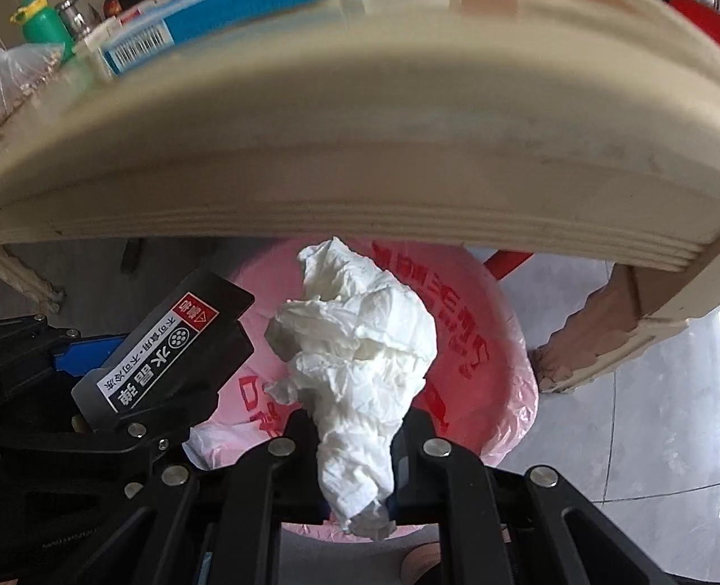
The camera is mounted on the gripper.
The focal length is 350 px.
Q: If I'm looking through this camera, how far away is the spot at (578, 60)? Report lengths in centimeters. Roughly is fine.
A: From where the picture was taken, the spot at (578, 60) is about 7 cm away.
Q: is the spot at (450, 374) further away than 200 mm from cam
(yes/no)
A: Yes
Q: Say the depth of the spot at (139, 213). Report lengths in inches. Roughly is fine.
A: From where the picture was taken, the spot at (139, 213) is about 7 in away.
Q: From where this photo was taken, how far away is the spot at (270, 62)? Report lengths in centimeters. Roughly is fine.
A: In this image, the depth of the spot at (270, 62) is roughly 9 cm.
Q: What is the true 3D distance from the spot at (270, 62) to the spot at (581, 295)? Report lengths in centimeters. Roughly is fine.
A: The actual distance between the spot at (270, 62) and the spot at (581, 295) is close to 58 cm.
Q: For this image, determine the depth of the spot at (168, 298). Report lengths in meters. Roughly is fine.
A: In this image, the depth of the spot at (168, 298) is roughly 0.16 m.
